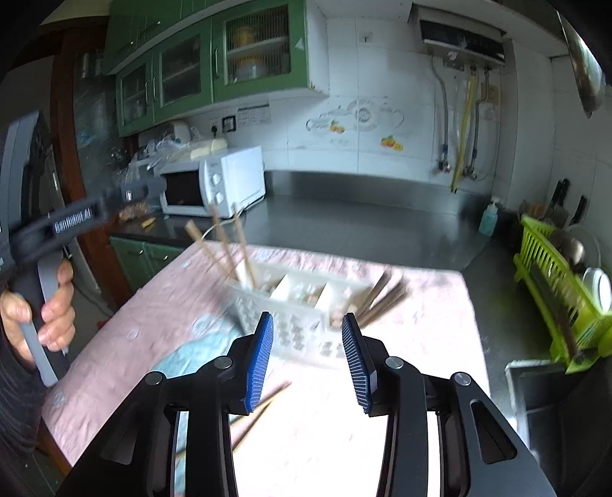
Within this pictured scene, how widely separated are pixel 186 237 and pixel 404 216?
84.4 centimetres

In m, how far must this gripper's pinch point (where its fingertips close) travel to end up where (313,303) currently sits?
0.21

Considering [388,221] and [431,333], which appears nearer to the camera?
[431,333]

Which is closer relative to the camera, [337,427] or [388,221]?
[337,427]

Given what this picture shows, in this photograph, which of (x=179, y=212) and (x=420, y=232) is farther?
(x=179, y=212)

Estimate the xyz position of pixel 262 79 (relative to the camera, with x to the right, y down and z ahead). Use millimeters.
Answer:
(-140, -586, 590)

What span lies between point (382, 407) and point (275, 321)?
0.25 meters

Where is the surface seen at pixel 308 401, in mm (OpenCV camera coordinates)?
(4, 201, 293)

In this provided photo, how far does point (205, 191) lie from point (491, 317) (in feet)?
3.23

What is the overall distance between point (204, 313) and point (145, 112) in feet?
3.46

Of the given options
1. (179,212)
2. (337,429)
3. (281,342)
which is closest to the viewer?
(337,429)

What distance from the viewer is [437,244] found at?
0.68 m

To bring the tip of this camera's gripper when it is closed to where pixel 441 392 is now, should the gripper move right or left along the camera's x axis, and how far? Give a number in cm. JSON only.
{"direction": "right", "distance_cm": 4.6}

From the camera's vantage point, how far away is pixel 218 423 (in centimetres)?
5.0

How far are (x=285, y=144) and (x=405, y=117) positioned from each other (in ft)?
1.83

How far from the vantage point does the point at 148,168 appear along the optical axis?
804 mm

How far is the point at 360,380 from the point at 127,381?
435 mm

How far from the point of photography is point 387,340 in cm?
37.7

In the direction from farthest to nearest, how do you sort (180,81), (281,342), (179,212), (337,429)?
1. (179,212)
2. (180,81)
3. (281,342)
4. (337,429)

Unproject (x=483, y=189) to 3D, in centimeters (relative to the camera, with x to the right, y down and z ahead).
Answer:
(79.9, -31.7, 80.0)

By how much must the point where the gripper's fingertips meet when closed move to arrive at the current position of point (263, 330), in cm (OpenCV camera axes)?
(-1.9, -0.6, -3.0)

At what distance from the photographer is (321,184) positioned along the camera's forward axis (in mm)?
1045

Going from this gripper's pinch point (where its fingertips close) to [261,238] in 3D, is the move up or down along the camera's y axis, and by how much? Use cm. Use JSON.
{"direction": "up", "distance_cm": 10.6}

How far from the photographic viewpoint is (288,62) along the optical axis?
553mm

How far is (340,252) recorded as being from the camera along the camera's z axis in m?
0.65

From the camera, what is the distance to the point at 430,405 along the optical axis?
0.06 meters

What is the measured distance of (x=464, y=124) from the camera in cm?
67.3
